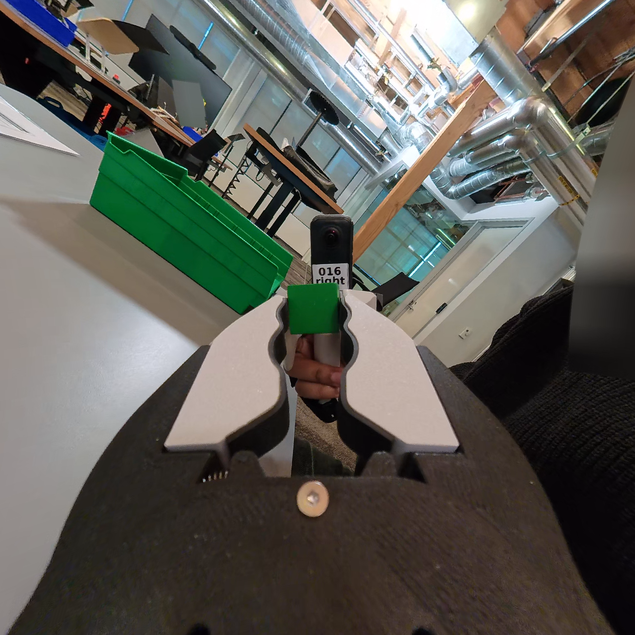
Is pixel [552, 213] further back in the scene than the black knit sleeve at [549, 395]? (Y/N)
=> Y
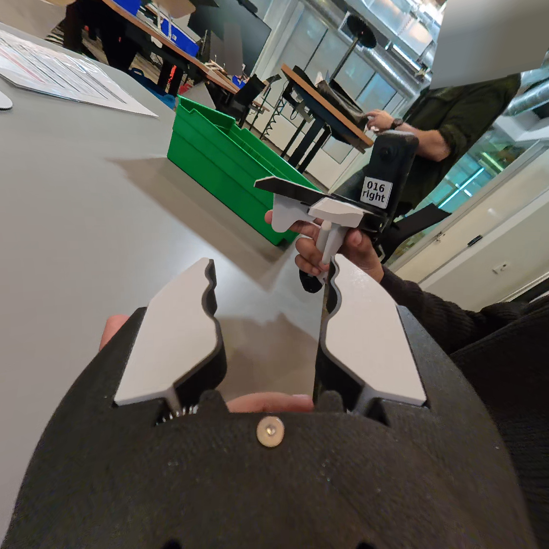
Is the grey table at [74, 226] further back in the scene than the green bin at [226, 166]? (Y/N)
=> N
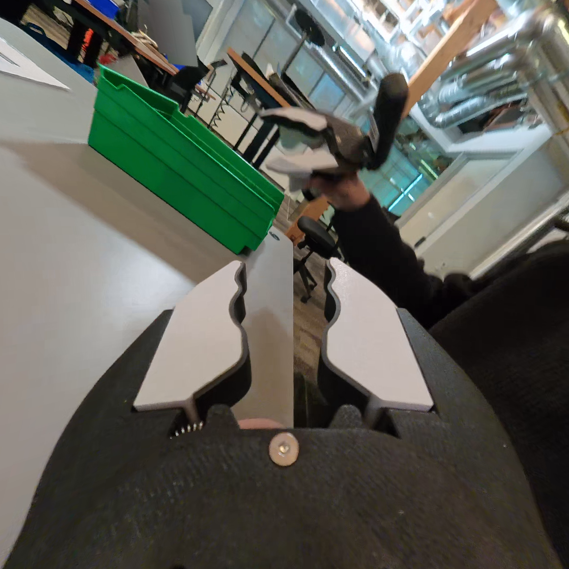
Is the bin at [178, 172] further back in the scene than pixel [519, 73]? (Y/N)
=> N
